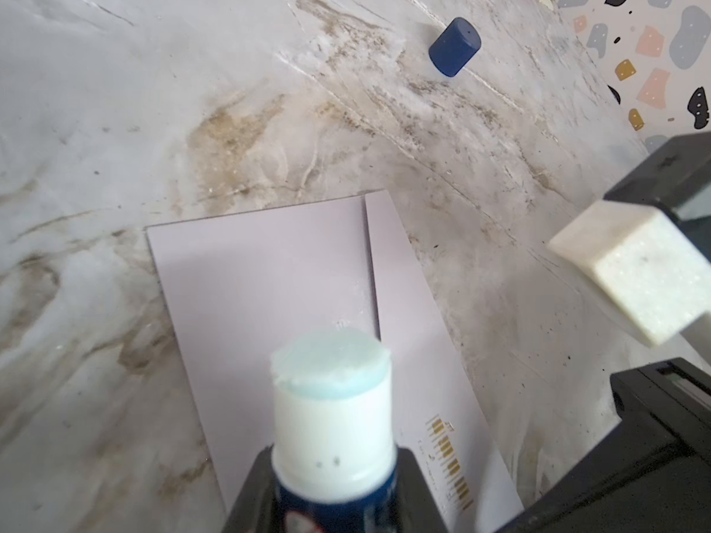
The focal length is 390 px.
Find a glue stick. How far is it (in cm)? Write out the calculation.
Position in the image: (331, 374)
Edges: (271, 456), (396, 456)
Size in pixels = 396 - 271 = 125 px
Real size ≈ 2.3 cm
Depth = focal length * real size / size in pixels = 390 * 2.3 / 125 = 7.2 cm
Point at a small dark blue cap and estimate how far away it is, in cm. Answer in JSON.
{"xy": [455, 45], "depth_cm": 25.6}
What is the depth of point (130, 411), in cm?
10.8
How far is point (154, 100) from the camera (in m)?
0.148
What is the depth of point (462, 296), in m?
0.194
